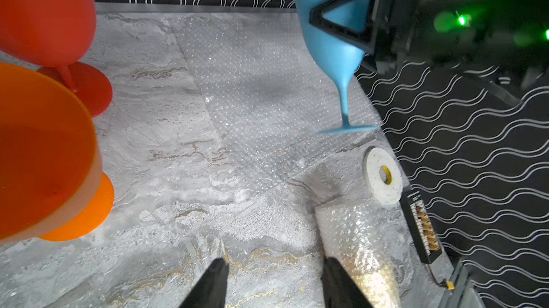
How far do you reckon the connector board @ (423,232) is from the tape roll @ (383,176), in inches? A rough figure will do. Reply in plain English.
Straight-line distance, the connector board @ (423,232) to the tape roll @ (383,176): 6 inches.

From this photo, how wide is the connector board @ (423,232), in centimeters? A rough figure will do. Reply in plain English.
The span of the connector board @ (423,232) from edge to edge is 5 centimeters.

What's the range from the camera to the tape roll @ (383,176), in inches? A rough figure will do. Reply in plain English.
Relative to the camera, the tape roll @ (383,176) sits at a depth of 20 inches.

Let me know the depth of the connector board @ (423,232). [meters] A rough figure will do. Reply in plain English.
Relative to the camera, the connector board @ (423,232) sits at a depth of 0.49 meters.

